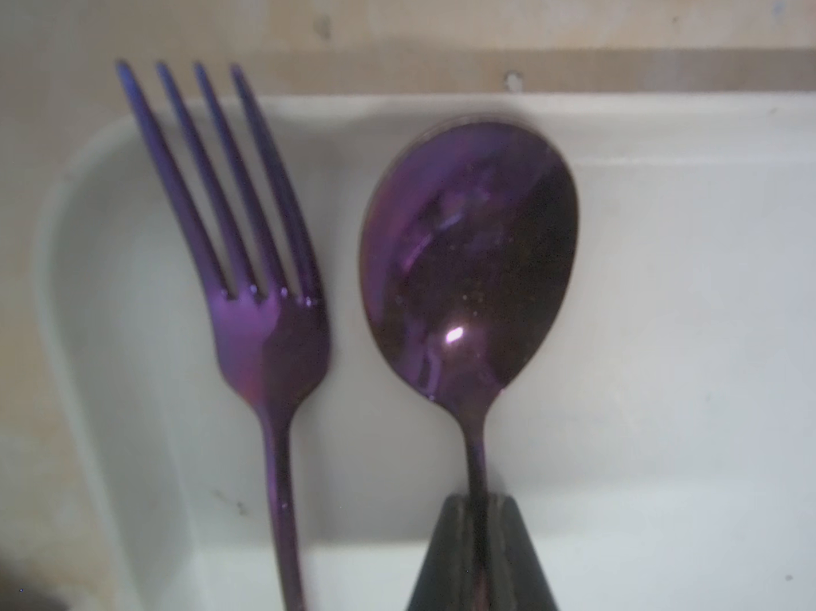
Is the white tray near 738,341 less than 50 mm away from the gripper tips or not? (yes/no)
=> No.
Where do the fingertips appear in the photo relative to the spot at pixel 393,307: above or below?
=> Below.
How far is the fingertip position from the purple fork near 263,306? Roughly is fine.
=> 6 cm.
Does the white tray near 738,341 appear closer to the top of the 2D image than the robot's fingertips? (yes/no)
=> Yes.
